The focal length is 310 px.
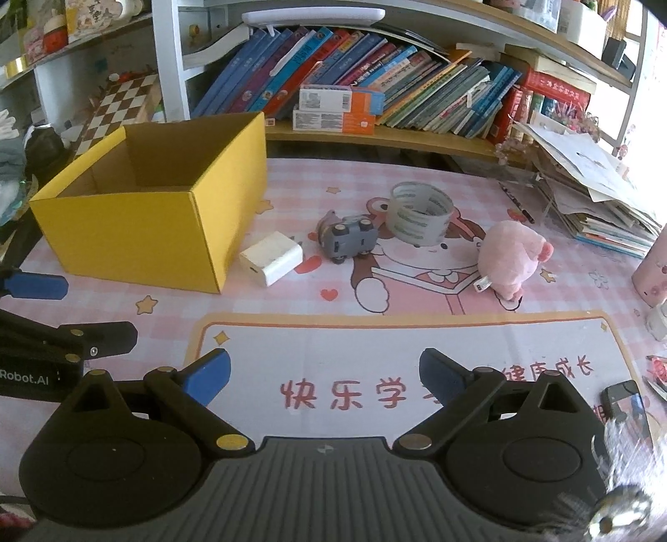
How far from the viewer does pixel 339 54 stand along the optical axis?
453 millimetres

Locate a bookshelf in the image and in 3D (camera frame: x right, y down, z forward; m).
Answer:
(375, 75), at (0.096, -0.367, 0.473)

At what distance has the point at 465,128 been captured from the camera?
1.794 feet

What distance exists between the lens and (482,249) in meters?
0.311

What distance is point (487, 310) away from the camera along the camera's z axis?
296 mm

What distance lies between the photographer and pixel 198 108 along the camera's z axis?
0.519 meters

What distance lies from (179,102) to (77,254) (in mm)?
318

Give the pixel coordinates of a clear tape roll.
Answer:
(421, 210)

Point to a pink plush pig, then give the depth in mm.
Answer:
(515, 257), 272 mm

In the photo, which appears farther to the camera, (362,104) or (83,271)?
(362,104)

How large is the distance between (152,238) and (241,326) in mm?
115

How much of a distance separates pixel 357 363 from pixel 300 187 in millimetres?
289

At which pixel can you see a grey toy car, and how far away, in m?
(348,242), 0.323 m

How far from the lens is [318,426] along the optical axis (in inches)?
8.44

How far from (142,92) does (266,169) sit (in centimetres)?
32.5

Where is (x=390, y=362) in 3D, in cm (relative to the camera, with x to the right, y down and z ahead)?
(5.8, 7.2, 25.5)

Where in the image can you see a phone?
(625, 407)

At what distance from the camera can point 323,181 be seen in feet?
1.508

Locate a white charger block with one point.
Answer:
[272, 257]

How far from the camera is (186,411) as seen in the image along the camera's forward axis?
0.214ft

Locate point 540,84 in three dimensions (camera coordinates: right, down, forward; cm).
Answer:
(47.2, -41.6, 44.8)

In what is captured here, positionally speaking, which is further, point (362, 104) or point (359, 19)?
point (362, 104)

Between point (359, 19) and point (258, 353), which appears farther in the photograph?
point (359, 19)
